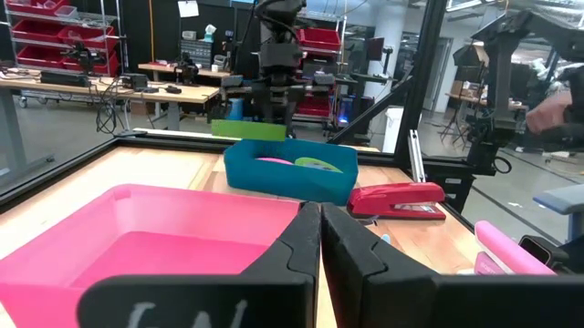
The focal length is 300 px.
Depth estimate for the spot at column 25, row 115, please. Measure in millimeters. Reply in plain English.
The estimated depth of the spot at column 25, row 115 from the camera is 3701 mm.
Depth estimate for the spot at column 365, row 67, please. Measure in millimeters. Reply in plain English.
The estimated depth of the spot at column 365, row 67 from the camera is 3959 mm.
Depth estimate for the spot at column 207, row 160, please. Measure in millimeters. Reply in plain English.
The estimated depth of the spot at column 207, row 160 from the camera is 693 mm.
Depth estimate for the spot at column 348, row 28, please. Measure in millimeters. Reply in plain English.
The estimated depth of the spot at column 348, row 28 from the camera is 4063 mm.
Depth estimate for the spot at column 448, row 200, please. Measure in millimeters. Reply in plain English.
The estimated depth of the spot at column 448, row 200 from the camera is 813 mm.
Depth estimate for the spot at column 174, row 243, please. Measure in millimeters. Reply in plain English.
The estimated depth of the spot at column 174, row 243 from the camera is 384 mm.
